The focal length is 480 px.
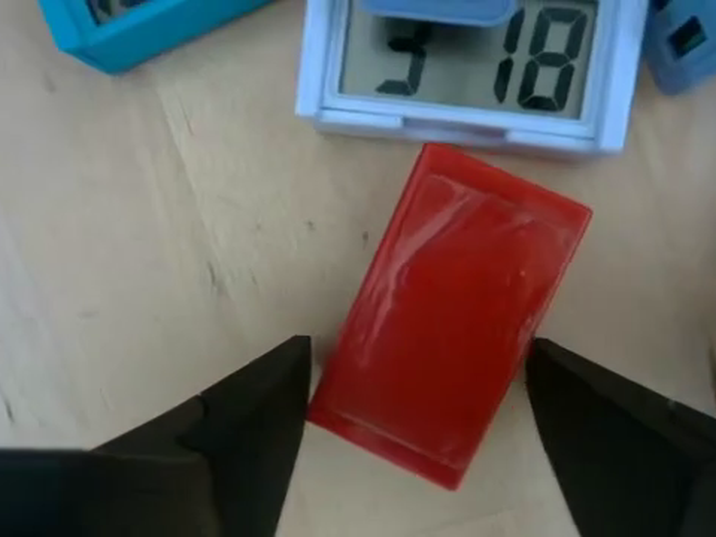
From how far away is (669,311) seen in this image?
0.317ft

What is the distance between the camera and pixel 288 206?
0.345ft

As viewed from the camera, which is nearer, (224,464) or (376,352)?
(224,464)

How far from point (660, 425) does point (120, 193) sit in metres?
0.112

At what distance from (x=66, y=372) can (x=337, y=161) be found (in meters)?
0.081

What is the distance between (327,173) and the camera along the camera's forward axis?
10.3cm

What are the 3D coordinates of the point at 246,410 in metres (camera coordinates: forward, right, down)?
(0.070, -0.016, 0.020)

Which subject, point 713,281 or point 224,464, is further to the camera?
point 713,281

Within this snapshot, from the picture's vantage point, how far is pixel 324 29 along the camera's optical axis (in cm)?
8.7

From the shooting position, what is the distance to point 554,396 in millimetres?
91

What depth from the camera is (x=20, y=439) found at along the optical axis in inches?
4.68

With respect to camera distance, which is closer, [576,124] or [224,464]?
[224,464]

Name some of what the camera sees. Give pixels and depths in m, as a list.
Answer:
- red flat block (455,305): 0.084 m
- small digital clock (470,63): 0.086 m

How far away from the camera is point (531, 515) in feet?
0.342

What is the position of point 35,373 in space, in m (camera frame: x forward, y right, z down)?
(0.117, -0.077, 0.025)

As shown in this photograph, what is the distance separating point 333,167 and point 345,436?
0.054 metres

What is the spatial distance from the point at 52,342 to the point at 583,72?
0.127 metres

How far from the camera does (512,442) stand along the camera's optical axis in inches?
4.07
